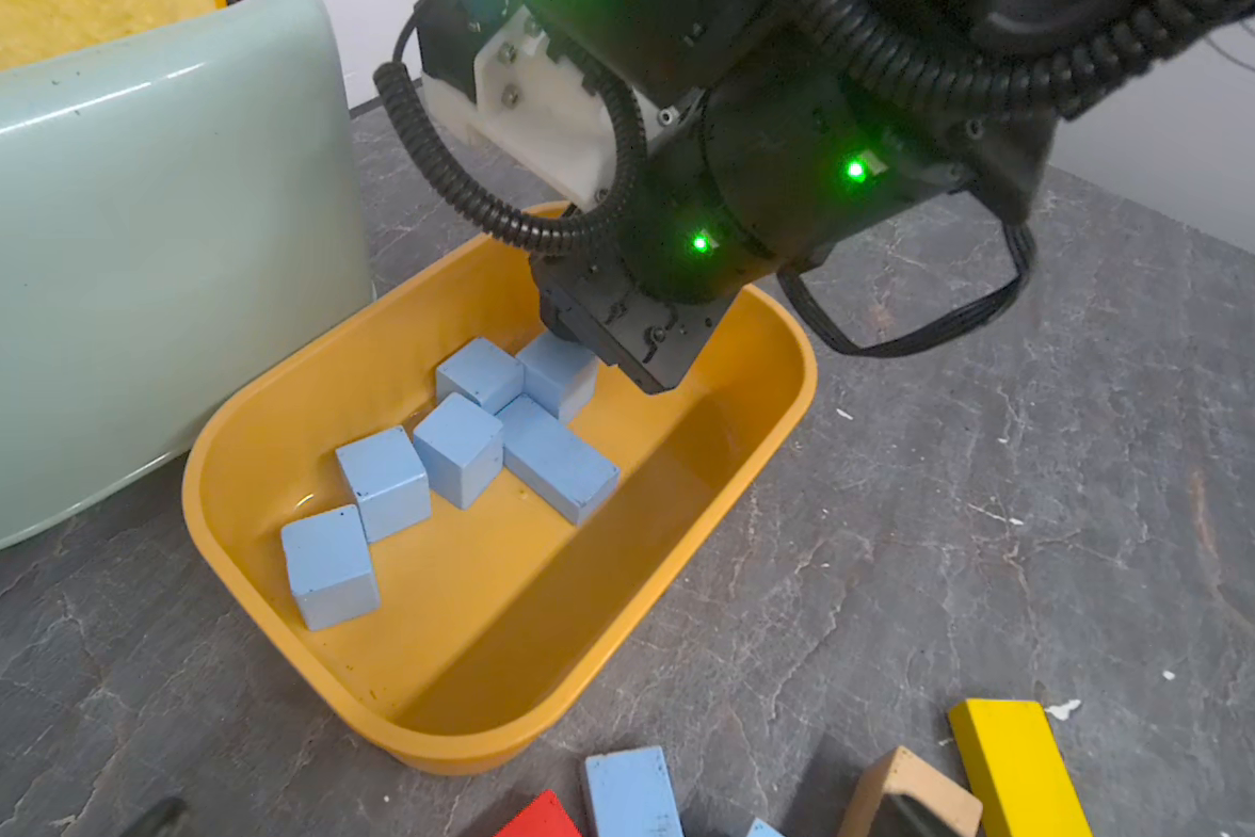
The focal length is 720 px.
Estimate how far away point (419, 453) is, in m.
0.311
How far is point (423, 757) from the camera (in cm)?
20.0
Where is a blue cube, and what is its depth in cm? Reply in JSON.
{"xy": [330, 567], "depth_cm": 26.7}
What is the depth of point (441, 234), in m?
0.445
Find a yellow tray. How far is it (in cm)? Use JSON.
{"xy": [514, 598], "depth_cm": 29.7}
